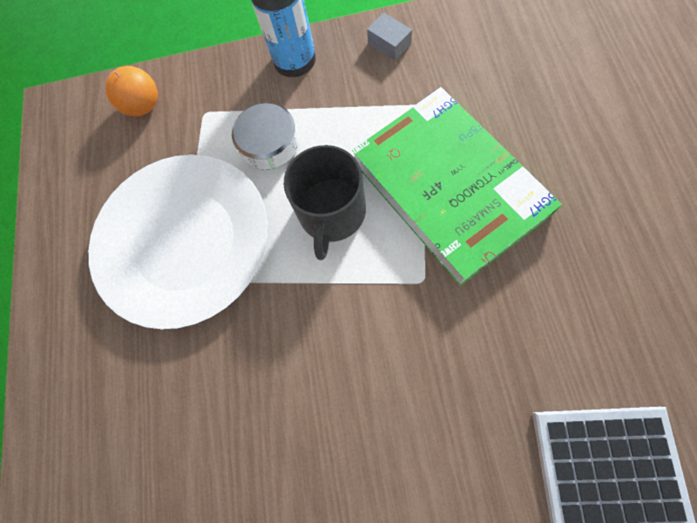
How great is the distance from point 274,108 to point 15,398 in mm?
478

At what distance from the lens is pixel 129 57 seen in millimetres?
1801

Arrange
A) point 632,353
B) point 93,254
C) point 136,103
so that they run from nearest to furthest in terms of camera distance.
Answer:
point 632,353, point 93,254, point 136,103

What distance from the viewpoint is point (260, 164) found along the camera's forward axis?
1.827 ft

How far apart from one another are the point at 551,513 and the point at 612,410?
0.396 ft

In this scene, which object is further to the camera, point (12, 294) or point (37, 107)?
point (37, 107)

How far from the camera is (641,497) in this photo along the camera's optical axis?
413 mm

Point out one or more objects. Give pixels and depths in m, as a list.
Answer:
- mug [326,192]: 0.552 m
- book [454,185]: 0.509 m
- block [389,36]: 0.591 m
- can [266,136]: 0.549 m

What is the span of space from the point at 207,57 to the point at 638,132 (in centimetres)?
60.5

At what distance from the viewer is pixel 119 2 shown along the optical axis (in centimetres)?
190.3

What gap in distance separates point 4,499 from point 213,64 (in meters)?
0.612

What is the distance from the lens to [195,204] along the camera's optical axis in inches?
22.21

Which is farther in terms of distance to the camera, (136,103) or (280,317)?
(136,103)

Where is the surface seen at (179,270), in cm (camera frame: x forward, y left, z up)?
(53.8, 21.2, -1.2)

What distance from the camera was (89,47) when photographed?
183.9 cm

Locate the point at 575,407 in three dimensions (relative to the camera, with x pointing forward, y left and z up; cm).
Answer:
(45.5, -24.2, -15.6)

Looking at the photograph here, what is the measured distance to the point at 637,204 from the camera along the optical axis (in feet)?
1.688

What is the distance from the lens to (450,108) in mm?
541
